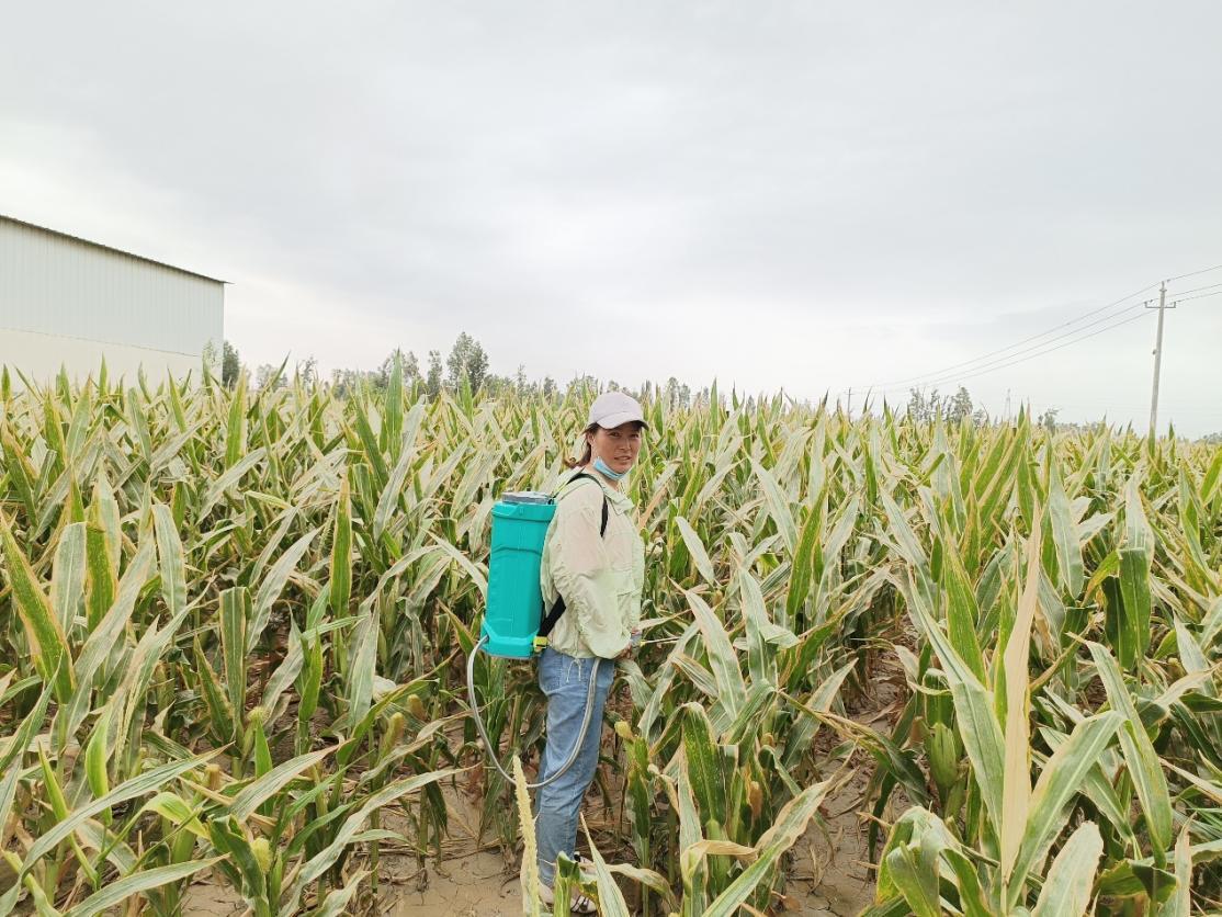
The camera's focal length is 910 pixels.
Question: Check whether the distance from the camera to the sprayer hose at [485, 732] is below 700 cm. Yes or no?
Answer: yes

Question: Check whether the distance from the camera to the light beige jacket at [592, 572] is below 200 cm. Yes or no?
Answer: no

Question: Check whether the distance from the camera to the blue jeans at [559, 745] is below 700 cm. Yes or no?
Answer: yes

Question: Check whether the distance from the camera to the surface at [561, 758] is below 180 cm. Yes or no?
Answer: no

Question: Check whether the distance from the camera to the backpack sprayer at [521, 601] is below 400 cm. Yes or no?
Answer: yes

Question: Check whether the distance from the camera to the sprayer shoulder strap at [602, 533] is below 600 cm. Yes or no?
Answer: yes

